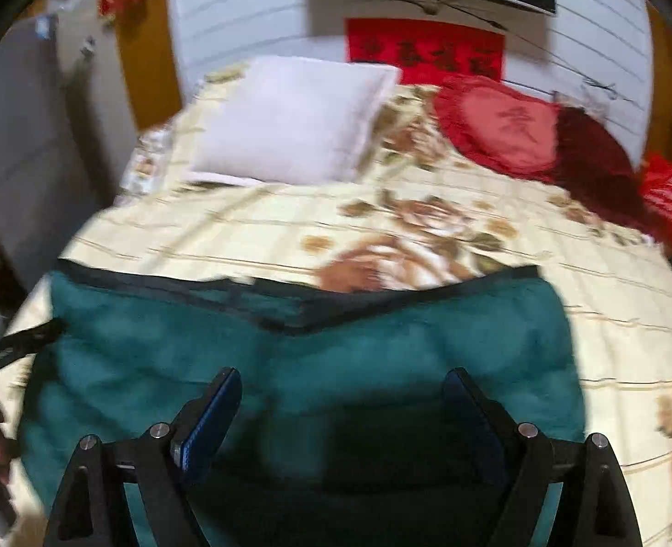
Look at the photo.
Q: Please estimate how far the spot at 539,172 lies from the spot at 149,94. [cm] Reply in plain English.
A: ~144.5 cm
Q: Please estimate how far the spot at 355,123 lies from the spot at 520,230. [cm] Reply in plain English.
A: ~38.5 cm
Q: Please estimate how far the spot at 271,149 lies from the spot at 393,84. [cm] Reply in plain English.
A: ~33.2 cm
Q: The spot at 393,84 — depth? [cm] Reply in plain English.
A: Looks like 55.8 cm.
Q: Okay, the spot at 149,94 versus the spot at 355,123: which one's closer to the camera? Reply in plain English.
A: Should be the spot at 355,123.
